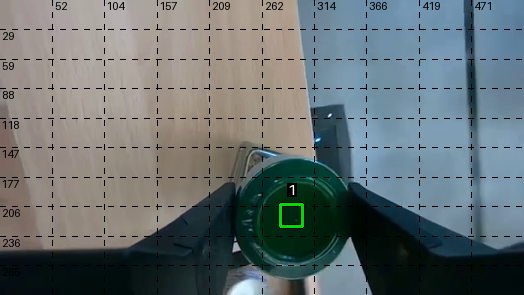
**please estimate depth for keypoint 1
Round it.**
roughly 9 cm

